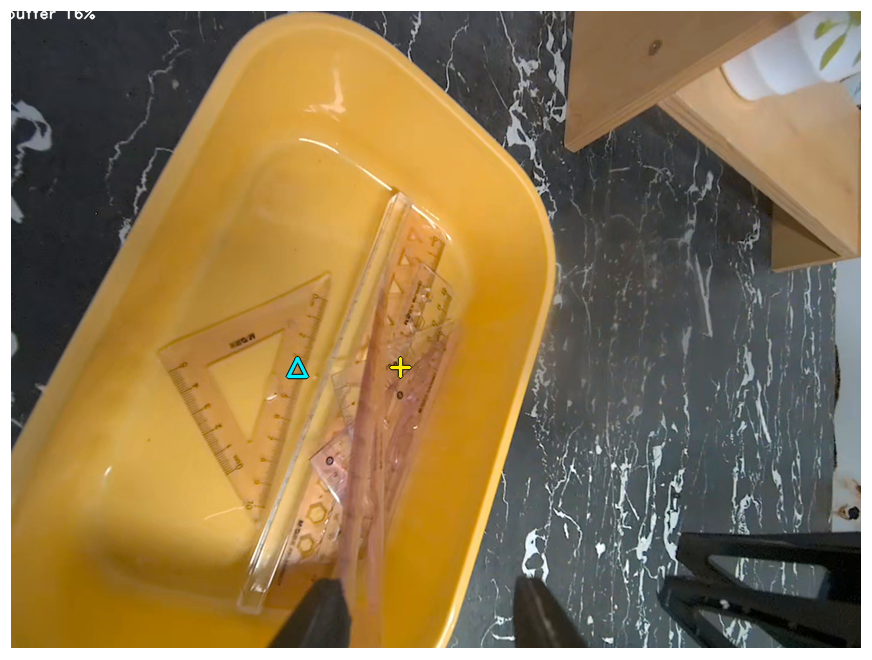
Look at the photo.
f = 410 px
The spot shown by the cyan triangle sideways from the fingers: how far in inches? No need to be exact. left: 3
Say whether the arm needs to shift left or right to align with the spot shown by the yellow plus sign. left
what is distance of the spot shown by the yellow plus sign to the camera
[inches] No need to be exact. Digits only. 9
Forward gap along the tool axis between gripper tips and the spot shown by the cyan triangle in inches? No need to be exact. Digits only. 5
